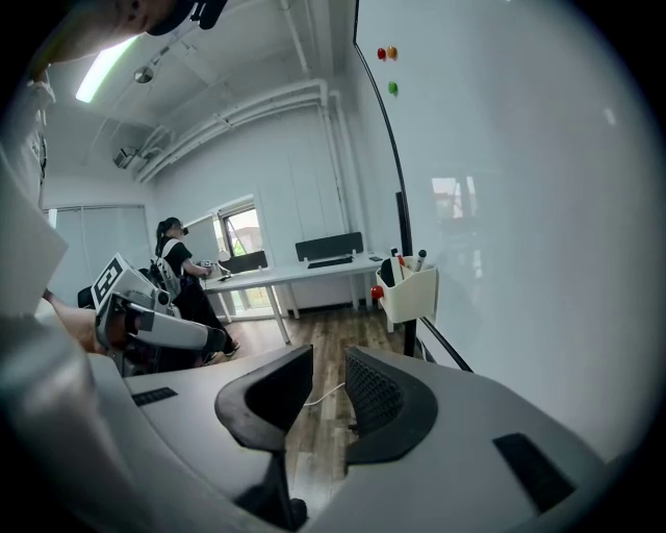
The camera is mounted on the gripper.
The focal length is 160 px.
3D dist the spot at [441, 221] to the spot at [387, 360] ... 0.253 meters
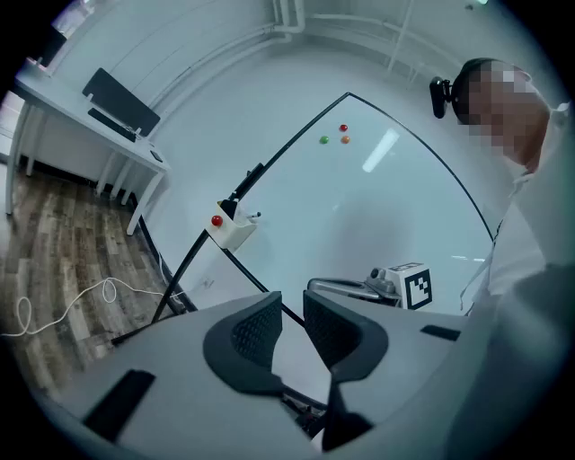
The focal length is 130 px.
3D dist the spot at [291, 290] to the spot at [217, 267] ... 0.280 meters
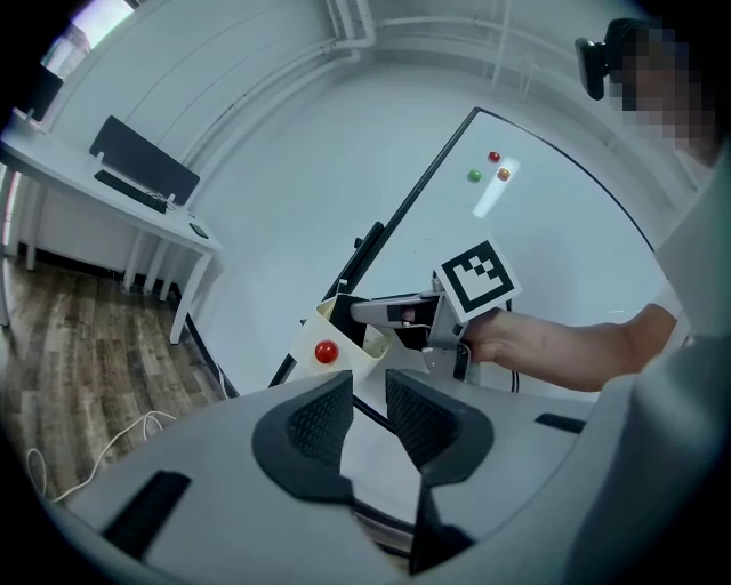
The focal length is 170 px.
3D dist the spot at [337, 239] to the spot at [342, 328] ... 0.211 meters
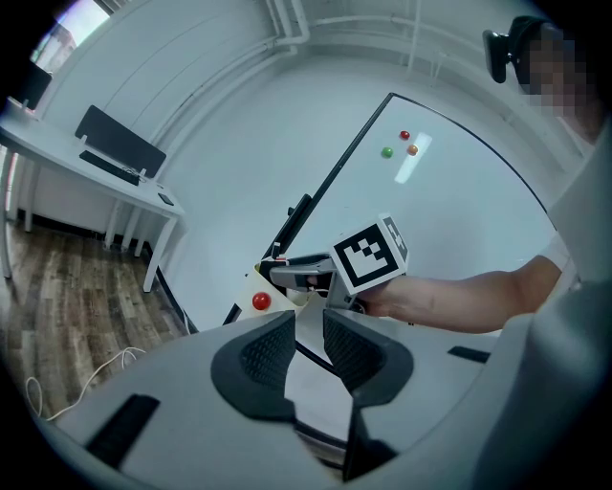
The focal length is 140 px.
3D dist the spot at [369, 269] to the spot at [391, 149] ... 0.375 meters
